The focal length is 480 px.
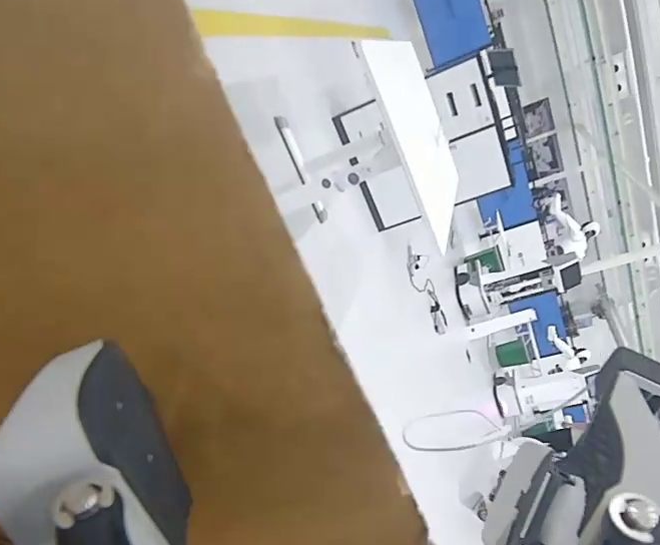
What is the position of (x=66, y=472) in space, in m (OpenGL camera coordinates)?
(-0.045, -0.034, -0.079)

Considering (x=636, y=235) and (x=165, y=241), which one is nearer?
(x=165, y=241)

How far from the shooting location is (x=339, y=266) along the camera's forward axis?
2.57 meters

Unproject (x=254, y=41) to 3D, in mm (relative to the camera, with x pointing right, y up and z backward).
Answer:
(-338, 1039, -2377)

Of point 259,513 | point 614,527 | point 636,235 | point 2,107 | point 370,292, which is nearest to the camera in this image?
point 614,527

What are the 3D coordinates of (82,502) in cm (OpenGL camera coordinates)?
(-4.0, -3.7, -7.4)

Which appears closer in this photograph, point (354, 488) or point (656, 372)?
point (354, 488)

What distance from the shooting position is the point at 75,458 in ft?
0.26

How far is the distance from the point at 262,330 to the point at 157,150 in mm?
49

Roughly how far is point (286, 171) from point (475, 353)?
3.24m

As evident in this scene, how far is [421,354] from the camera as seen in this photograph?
333.4 cm

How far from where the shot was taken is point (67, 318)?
13.0 cm

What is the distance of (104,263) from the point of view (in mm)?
126

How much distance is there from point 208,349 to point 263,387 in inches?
0.71

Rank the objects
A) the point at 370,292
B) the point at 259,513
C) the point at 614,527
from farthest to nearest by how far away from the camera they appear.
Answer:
the point at 370,292 → the point at 259,513 → the point at 614,527

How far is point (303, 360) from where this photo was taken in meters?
0.13

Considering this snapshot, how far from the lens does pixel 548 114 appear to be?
6202mm

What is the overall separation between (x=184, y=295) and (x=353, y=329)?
2396 millimetres

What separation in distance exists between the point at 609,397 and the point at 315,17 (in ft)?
11.26

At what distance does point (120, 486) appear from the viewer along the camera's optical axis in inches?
3.09

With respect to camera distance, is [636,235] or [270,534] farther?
[636,235]

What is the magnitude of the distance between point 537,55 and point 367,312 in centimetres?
490.4

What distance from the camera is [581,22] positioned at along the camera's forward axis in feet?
18.74
